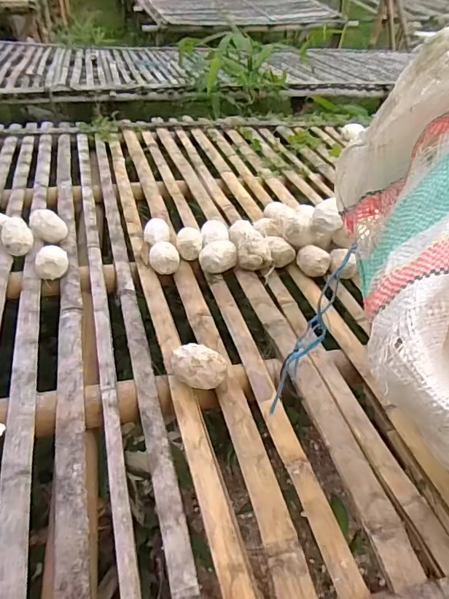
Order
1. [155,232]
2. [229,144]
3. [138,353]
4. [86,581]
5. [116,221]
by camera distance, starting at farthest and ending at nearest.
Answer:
[229,144] → [116,221] → [155,232] → [138,353] → [86,581]

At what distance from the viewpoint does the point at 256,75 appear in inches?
86.66

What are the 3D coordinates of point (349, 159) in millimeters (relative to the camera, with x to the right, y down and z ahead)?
(126, -142, 460)

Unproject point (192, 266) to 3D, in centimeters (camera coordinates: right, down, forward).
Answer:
(-7.1, -7.4, 102.1)

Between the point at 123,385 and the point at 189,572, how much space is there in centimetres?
30.0

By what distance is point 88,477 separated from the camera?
2.060 feet

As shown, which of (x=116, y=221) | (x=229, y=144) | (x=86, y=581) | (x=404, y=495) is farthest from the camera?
(x=229, y=144)

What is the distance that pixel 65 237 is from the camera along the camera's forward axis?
41.94 inches

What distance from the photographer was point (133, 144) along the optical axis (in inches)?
61.42

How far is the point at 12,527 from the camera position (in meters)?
0.545

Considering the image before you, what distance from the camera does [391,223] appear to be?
0.401 meters

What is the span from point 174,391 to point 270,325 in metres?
0.241

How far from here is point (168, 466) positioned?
0.627 metres

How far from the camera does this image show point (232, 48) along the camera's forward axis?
6.265 feet

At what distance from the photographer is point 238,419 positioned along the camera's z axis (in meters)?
0.682

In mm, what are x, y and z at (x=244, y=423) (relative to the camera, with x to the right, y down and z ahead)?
(30, 185, 682)

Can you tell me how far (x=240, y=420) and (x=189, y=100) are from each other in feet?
6.290

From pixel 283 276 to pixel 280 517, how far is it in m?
0.543

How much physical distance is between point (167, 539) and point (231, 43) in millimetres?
1904

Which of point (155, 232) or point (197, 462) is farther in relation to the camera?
point (155, 232)

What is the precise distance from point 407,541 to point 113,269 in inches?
29.26

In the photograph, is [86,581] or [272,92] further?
[272,92]

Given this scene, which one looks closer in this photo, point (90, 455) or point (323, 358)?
point (90, 455)
